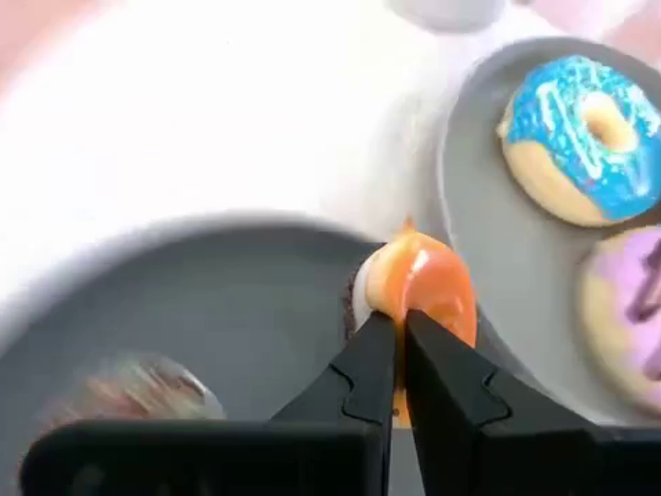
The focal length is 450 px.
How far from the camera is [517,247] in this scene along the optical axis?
20.9cm

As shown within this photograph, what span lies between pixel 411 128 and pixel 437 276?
135mm

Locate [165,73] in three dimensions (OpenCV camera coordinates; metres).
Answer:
(-0.071, -0.075, 0.195)

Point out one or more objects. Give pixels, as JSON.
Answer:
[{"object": "small orange-iced ring donut", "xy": [416, 287]}]

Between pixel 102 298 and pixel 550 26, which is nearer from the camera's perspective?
pixel 102 298

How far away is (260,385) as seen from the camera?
0.538ft

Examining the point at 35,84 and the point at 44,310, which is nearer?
the point at 44,310

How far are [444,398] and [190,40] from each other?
7.73 inches

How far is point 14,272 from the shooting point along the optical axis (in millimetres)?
153

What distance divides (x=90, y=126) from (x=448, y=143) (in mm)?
160

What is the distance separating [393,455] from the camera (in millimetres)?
171

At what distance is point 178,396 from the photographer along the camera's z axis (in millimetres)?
135

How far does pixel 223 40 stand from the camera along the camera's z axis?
0.209 meters

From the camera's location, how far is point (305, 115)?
210 millimetres

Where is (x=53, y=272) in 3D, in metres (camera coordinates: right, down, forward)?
(-0.097, 0.009, 0.157)

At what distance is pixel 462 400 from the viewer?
63 mm

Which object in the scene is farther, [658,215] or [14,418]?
[658,215]

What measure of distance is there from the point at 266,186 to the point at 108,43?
0.297ft
